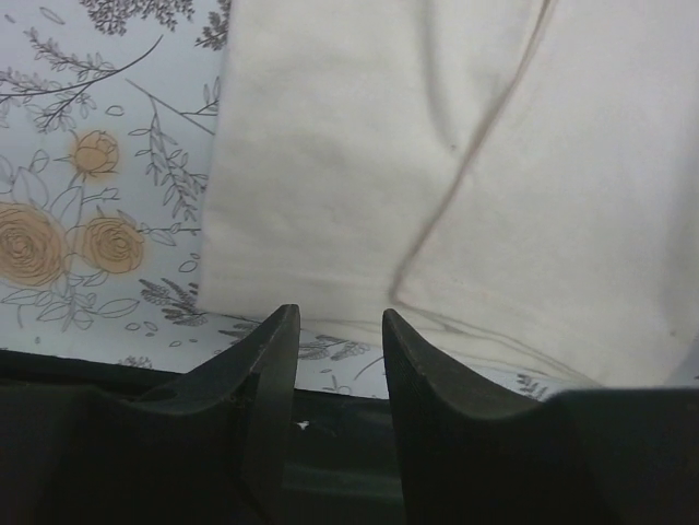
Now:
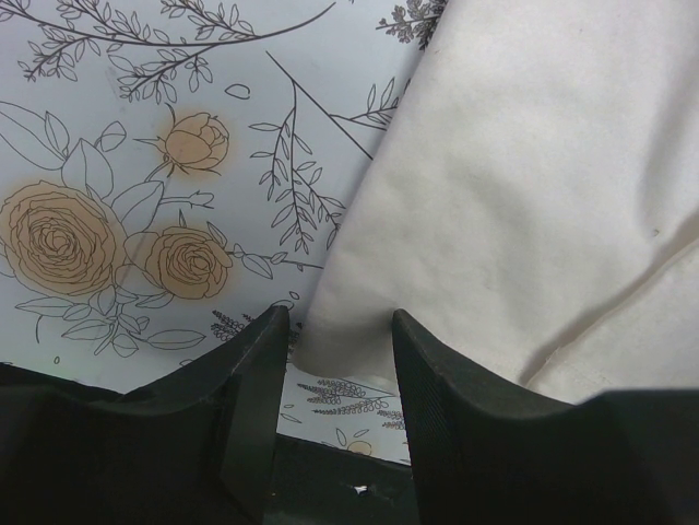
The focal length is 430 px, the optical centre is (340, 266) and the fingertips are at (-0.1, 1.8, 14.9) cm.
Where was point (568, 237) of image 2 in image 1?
[384, 167]
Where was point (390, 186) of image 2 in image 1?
[230, 156]
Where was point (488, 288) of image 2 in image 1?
[336, 222]
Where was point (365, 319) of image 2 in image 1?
[249, 263]
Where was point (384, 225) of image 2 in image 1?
[236, 186]
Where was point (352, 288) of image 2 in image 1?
[230, 239]
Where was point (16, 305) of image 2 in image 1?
[2, 300]
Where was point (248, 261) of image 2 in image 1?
[154, 235]
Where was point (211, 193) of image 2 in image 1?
[115, 187]
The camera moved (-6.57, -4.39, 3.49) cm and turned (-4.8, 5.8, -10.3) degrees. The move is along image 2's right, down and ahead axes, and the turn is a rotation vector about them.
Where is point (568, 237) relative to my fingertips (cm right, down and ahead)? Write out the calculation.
Same point in image 1: (384, 167)
Lens distortion: small
Corrected for the turn = (384, 167) rotated by (4.8, -5.8, 10.3) degrees = (362, 135)
Disparity in x = 362 - 568 = -206 px
Pixels from centre = 362 - 340 = 22 px
Depth = (focal length * move right - pixels from centre * move ahead) / disparity = (430 * (-6.57) - 22 * 3.49) / (-206) = (-2825.1 - 76.78) / (-206) = -2901.88 / (-206) = 14.1 cm
Right of the camera = (x - centre x) * depth / focal length = (568 - 340) * 14.1 / 430 = 7.5 cm
Down from the camera = (y - centre y) * depth / focal length = (237 - 266) * 14.1 / 430 = -1.0 cm
Offset = (right, down, depth) - fingertips = (7.5, -1.0, 14.1) - (-0.1, 1.8, 14.9) = (7.6, -2.8, -0.8) cm
Would the fingertips close on that exact spot? no
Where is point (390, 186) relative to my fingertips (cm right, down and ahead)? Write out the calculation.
Same point in image 1: (230, 156)
Lens distortion: small
Corrected for the turn = (230, 156) rotated by (4.8, -5.8, 10.3) degrees = (205, 90)
Disparity in x = 205 - 390 = -185 px
Pixels from centre = 205 - 340 = -135 px
Depth = (focal length * move right - pixels from centre * move ahead) / disparity = (430 * (-6.57) - (-135) * 3.49) / (-185) = (-2825.1 - (-471.15)) / (-185) = -2353.95 / (-185) = 12.7 cm
Right of the camera = (x - centre x) * depth / focal length = (390 - 340) * 12.7 / 430 = 1.5 cm
Down from the camera = (y - centre y) * depth / focal length = (186 - 266) * 12.7 / 430 = -2.4 cm
Offset = (right, down, depth) - fingertips = (1.5, -2.4, 12.7) - (-0.1, 1.8, 14.9) = (1.6, -4.2, -2.2) cm
Would the fingertips close on that exact spot? no
